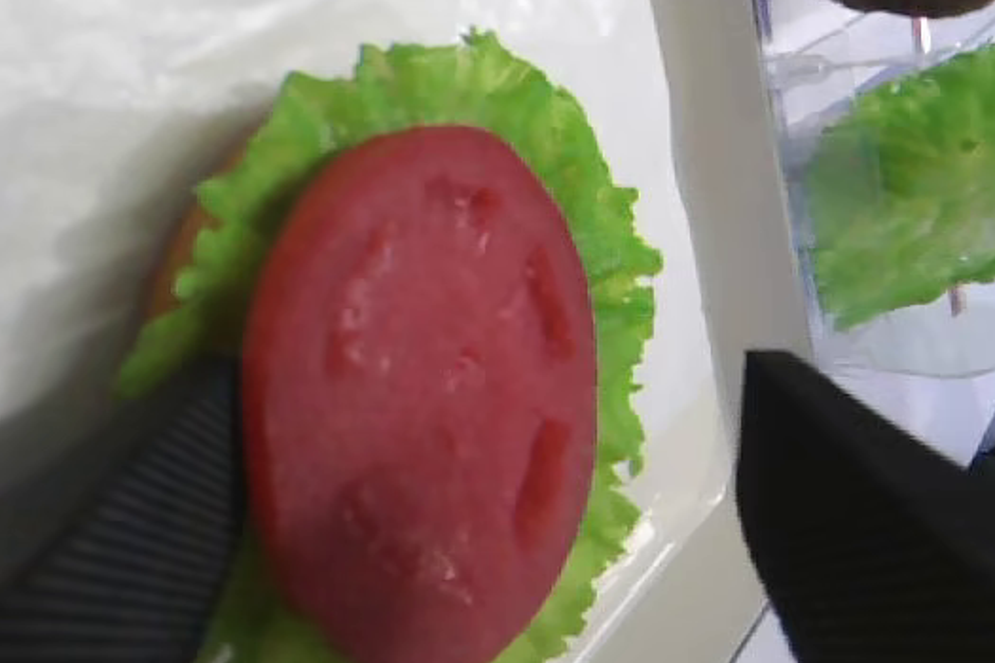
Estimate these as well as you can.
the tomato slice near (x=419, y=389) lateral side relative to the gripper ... left
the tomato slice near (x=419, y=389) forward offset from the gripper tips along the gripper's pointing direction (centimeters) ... 1.8
